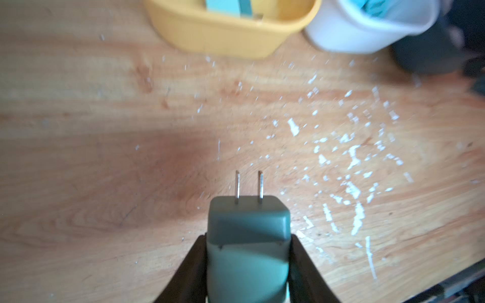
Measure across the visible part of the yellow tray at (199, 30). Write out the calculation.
Real size ≈ 12.5 cm
Edges: (156, 29), (301, 29)
Size in the image = 301 - 156 = 145 px
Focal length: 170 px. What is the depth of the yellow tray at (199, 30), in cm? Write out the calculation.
Depth = focal length * real size / size in the image = 170 * 12.5 / 145 = 14.7 cm
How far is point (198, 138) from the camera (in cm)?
17.1
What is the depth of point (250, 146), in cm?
18.6
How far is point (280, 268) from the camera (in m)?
0.08
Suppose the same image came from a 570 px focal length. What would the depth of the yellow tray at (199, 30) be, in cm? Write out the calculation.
Depth = focal length * real size / size in the image = 570 * 12.5 / 145 = 49.1 cm
